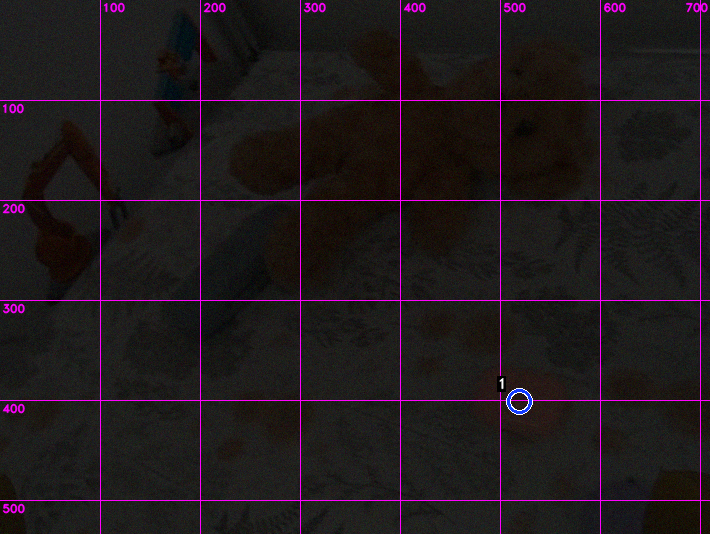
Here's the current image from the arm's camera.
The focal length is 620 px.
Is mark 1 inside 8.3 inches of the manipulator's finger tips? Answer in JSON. {"value": false}
